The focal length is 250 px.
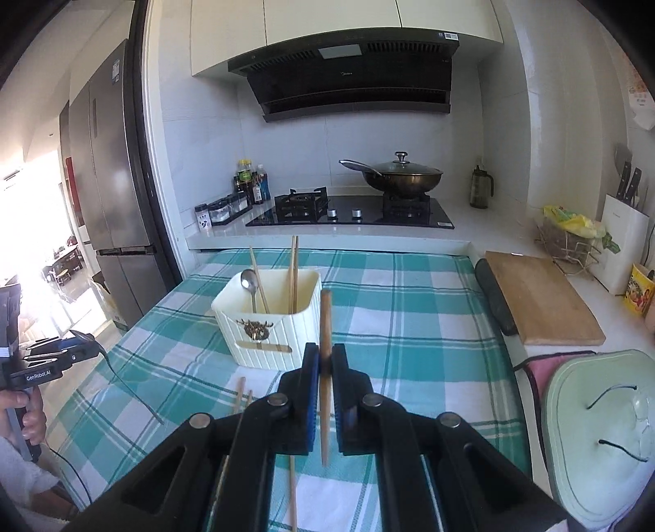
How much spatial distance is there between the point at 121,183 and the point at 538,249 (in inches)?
63.70

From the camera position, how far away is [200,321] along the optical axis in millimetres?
537

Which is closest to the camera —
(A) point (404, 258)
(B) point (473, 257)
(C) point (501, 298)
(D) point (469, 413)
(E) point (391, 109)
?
(D) point (469, 413)

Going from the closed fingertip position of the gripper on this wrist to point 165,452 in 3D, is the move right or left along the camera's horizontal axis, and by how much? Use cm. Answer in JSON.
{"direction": "left", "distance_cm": 4.2}

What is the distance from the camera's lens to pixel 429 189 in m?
0.823

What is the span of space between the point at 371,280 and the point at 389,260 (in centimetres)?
11.0

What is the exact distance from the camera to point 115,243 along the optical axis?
1019 mm

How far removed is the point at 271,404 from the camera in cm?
7.1

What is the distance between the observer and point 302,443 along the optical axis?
6.4cm

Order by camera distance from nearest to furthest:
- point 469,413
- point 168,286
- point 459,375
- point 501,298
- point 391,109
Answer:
1. point 469,413
2. point 459,375
3. point 501,298
4. point 391,109
5. point 168,286

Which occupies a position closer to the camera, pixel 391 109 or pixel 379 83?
pixel 379 83

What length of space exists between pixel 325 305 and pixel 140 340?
1.894 ft

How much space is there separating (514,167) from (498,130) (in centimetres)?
22.5

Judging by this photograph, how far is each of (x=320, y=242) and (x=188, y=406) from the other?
0.590 metres

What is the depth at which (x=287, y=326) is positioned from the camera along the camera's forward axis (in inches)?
13.53

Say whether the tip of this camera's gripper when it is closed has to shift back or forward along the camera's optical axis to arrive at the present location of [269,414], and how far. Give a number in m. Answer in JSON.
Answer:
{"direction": "back", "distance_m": 0.062}

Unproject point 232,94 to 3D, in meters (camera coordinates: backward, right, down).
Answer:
(-1.013, -0.490, -1.023)

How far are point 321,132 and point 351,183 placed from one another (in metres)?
0.309

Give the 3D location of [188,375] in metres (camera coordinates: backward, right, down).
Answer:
(-0.401, -0.251, 0.171)

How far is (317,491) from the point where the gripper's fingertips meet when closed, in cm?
23.6

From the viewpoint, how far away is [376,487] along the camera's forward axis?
8.85 inches

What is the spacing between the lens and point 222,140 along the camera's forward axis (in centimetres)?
104.1

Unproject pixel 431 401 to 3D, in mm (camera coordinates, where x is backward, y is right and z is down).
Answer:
(-319, 161, 175)

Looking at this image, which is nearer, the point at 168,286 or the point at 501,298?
the point at 501,298

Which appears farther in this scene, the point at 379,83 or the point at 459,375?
the point at 379,83

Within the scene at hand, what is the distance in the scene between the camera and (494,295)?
1.408ft

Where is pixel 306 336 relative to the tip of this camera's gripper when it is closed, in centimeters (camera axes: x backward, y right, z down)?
(-23.0, -2.6, 4.0)
